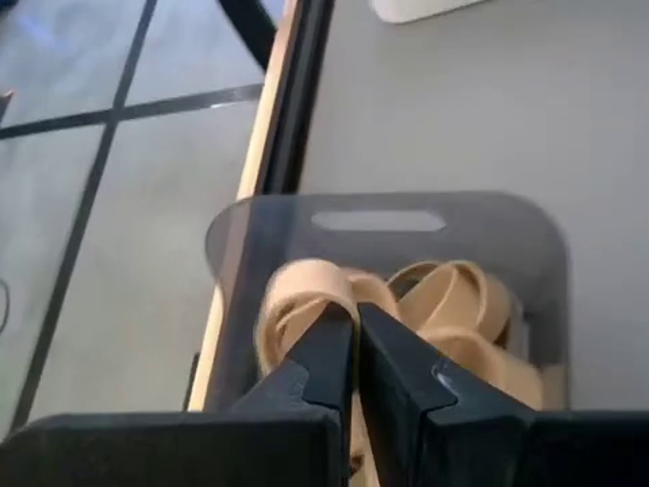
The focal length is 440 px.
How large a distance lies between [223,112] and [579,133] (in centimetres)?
144.1

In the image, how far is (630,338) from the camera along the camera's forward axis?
0.186 meters

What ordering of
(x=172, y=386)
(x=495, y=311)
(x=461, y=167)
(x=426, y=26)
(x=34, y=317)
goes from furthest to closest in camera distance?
(x=34, y=317) → (x=172, y=386) → (x=426, y=26) → (x=461, y=167) → (x=495, y=311)

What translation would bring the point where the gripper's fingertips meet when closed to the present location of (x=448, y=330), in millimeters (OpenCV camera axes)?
(35, 10, 40)

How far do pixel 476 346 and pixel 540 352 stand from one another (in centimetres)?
6.7

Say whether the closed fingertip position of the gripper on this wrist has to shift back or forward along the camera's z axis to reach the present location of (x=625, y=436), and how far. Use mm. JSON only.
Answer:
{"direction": "back", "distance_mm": 74}

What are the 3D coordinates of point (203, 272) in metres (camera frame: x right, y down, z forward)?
(-0.368, 0.088, 1.319)

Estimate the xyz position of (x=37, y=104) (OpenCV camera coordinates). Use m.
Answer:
(-1.345, -0.648, 1.997)

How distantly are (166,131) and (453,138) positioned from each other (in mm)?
1543

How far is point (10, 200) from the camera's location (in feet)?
5.976

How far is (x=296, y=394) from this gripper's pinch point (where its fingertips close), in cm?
4.8

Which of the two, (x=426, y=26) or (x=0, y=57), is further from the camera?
(x=0, y=57)

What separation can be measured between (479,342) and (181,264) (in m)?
1.312

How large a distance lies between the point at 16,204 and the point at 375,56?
200.5cm

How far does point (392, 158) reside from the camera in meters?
0.256

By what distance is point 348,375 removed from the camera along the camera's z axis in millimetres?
71

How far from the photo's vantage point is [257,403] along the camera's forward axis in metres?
0.060

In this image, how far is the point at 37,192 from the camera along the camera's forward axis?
1.768 meters

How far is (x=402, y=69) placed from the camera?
276 mm

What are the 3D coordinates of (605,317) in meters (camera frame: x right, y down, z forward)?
(0.122, 0.032, 0.192)

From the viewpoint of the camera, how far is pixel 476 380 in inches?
2.65

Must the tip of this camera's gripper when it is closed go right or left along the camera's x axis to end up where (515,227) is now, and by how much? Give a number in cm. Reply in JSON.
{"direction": "right", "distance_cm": 8.7}

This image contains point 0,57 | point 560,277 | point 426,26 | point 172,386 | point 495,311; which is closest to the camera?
point 495,311

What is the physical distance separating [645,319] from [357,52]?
0.735 feet

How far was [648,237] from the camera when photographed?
0.644 ft

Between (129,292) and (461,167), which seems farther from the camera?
(129,292)
